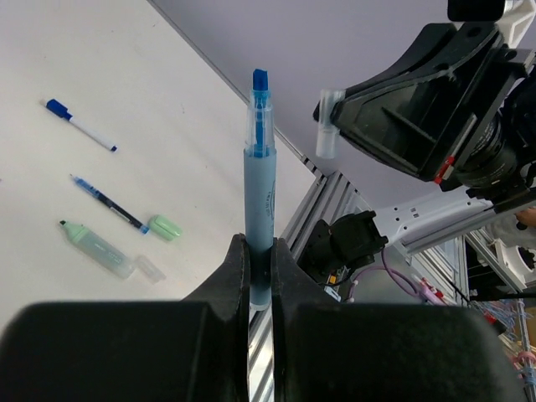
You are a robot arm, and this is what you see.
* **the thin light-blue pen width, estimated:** 1.0 centimeters
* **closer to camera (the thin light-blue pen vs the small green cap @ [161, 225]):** the thin light-blue pen
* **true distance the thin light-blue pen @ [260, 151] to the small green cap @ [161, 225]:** 38.3 centimeters
